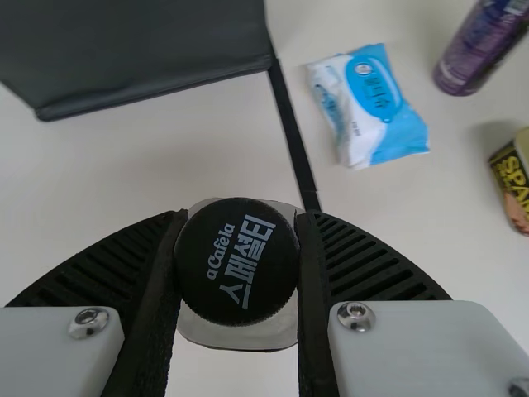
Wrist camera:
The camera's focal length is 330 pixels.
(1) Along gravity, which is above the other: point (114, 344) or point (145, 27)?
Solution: point (114, 344)
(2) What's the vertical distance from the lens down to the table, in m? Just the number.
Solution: 0.333
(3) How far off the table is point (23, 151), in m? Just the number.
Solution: 0.000
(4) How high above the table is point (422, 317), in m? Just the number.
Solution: 0.264
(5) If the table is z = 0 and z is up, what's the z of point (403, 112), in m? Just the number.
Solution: 0.054
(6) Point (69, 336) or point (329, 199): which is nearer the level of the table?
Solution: point (329, 199)
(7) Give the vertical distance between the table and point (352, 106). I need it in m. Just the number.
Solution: 0.057
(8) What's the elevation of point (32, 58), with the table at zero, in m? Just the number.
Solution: 0.085
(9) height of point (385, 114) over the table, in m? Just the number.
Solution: 0.056
